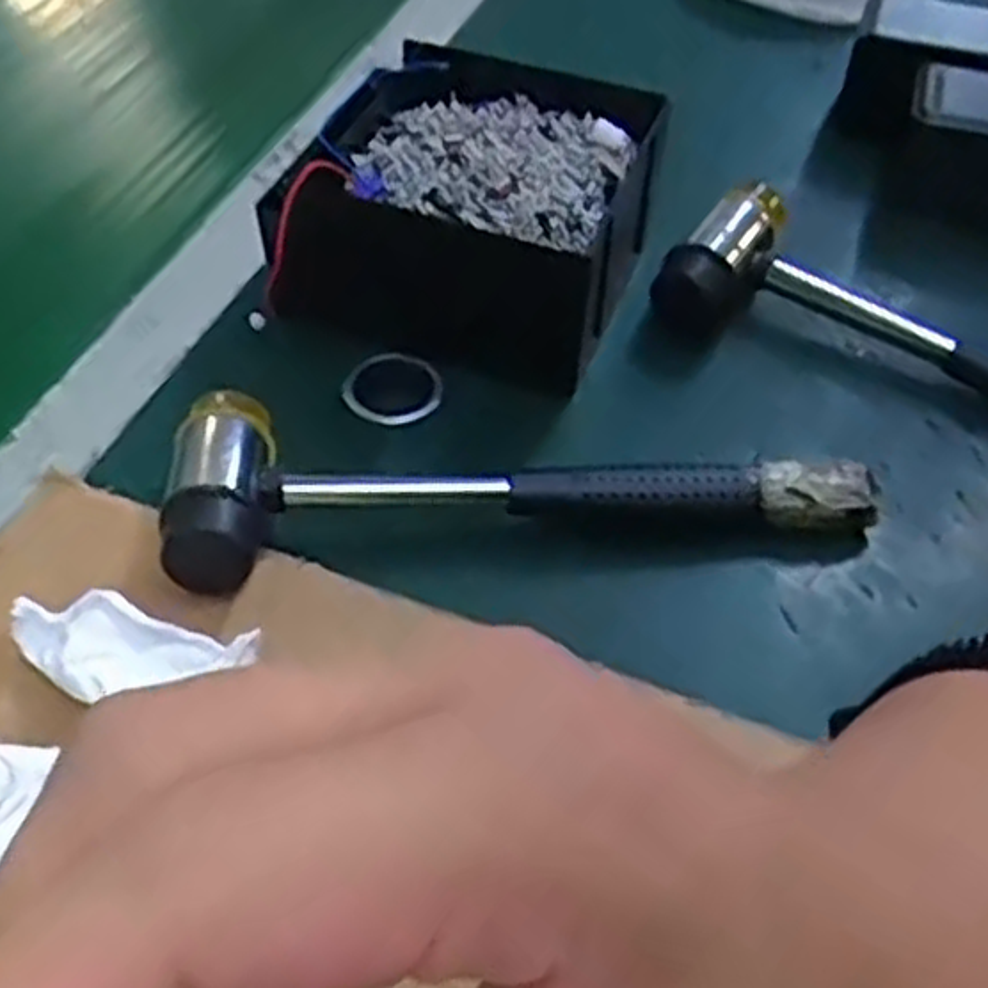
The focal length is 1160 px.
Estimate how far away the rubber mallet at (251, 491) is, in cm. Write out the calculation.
Endpoints: (163, 491), (877, 491)
Physical size ≈ 26.0 cm
Size in pixels = 877 − 163 = 714 px
Distance = focal length × physical size / size in pixels = 1160 × 26.0 / 714 = 42.2 cm
